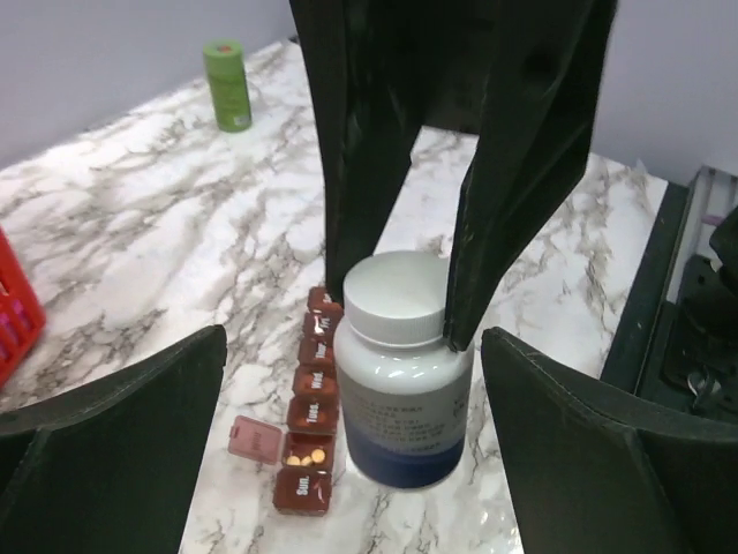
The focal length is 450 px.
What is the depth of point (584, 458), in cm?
7.9
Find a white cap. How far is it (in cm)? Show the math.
Position in the image: (393, 289)
Edge pixels: (344, 293), (444, 301)
Apparent size = sqrt((444 - 344)^2 + (301 - 293)^2) = 100 px
Physical size: about 3.1 cm
Depth = focal length * physical size / apparent size = 450 * 3.1 / 100 = 13.9 cm
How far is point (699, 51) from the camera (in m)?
0.563
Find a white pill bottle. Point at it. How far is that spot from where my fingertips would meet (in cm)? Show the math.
Where the fingertips would meet: pixel (352, 339), depth: about 14.9 cm
White pill bottle: pixel (404, 383), depth: about 14.2 cm
Forward = object depth - fingertip depth = 14.2 - 14.9 = -0.7 cm
Right of the fingertips: about 1.6 cm
Down from the fingertips: about 1.3 cm
Total distance = sqrt(forward^2 + right^2 + down^2) = sqrt((-0.7)^2 + 1.6^2 + 1.3^2) = 2.2 cm
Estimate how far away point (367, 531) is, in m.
0.321
